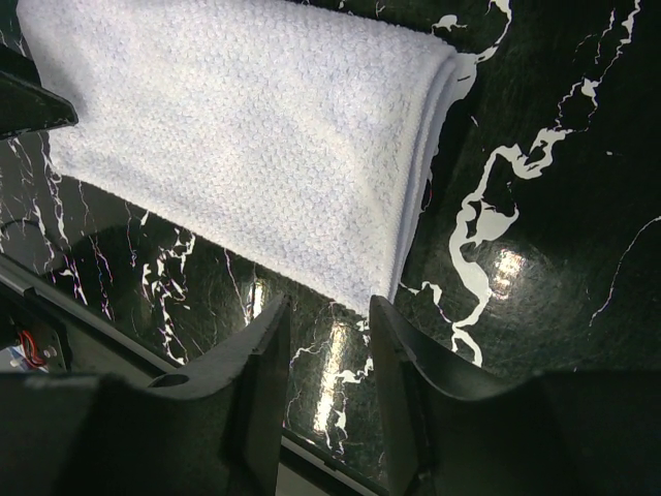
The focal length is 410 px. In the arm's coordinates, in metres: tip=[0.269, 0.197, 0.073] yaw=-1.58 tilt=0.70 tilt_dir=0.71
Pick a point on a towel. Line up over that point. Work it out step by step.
Towel: pixel (272, 126)
Going straight down, the gripper lands at: (377, 264)
Gap right in the picture ≈ -0.053 m
Gap up in the picture ≈ 0.060 m
Picture right, in the arm's axes = (cos(yaw), sin(yaw)) = (cos(-1.58), sin(-1.58)) = (-0.009, -1.000)
Picture up, in the arm's axes = (-sin(yaw), cos(yaw)) = (1.000, -0.009)
Move = gap right × picture right + gap up × picture up = -0.053 × (-0.009, -1.000) + 0.060 × (1.000, -0.009) = (0.060, 0.052) m
Target = tip + move = (0.269, 0.197) + (0.060, 0.052) = (0.329, 0.249) m
Length of the move = √(0.060² + 0.052²) = 0.079 m
Lined up to begin with (within 0.02 m)? 0.079 ≥ 0.02, so no
